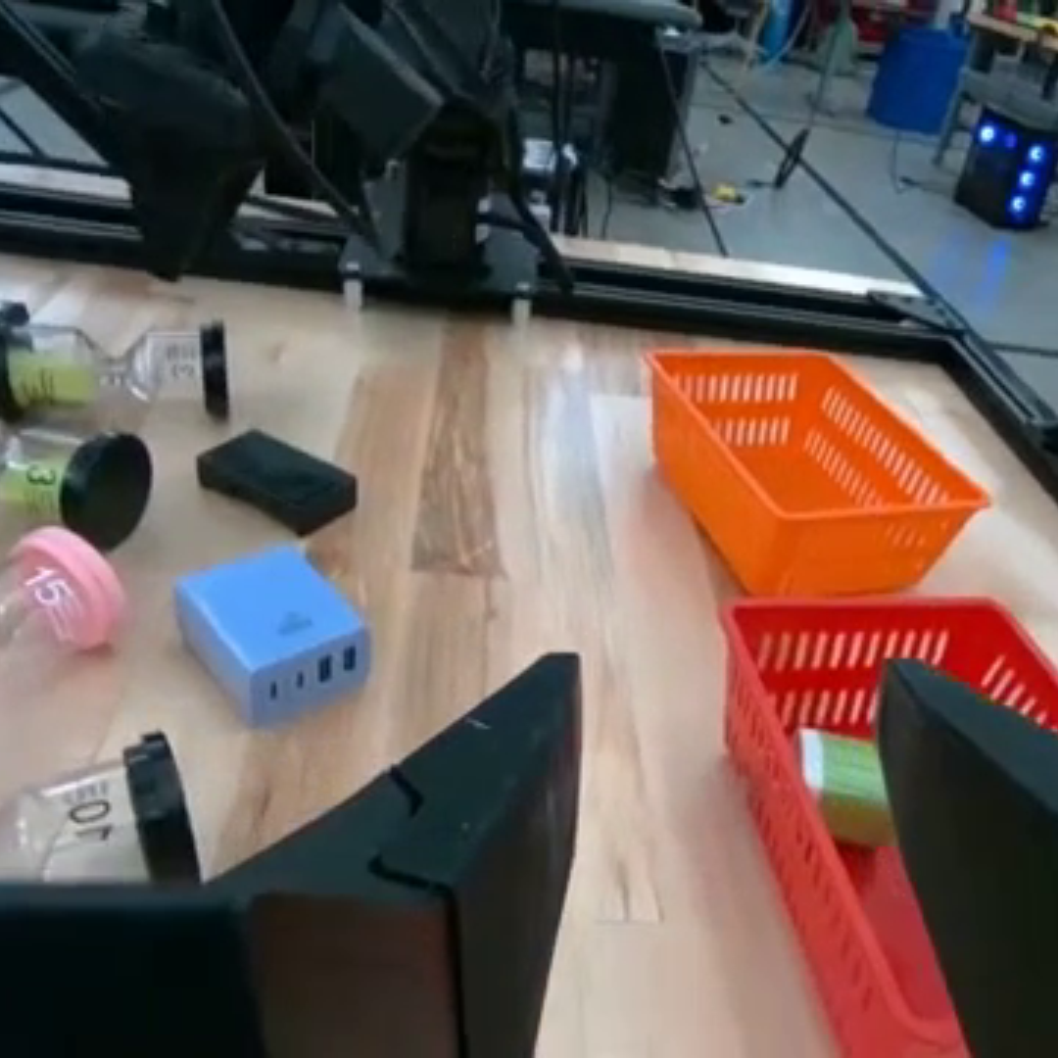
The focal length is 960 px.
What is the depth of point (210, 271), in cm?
60.5
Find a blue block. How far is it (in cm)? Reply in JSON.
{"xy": [277, 624], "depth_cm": 32.1}
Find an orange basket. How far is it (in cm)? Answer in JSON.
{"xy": [818, 465], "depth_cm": 52.4}
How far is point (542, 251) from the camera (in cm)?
65.8
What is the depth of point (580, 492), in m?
0.474
